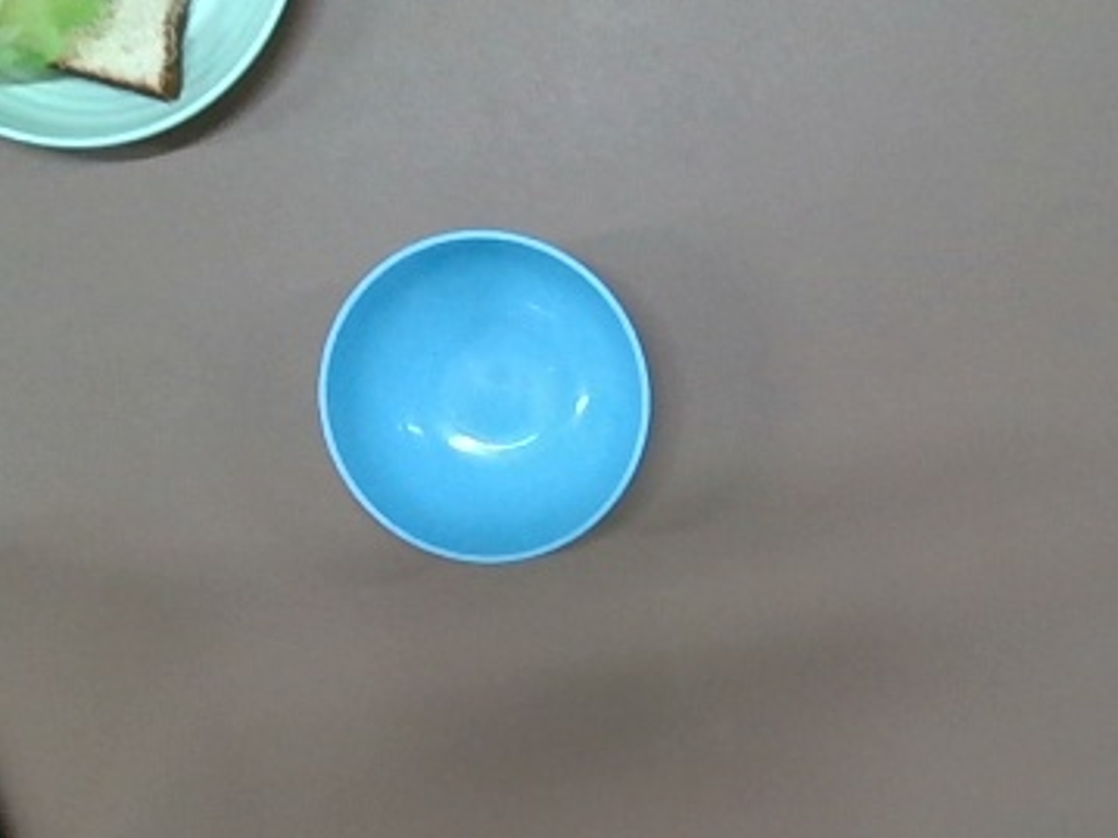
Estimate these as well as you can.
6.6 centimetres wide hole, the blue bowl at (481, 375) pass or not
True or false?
false

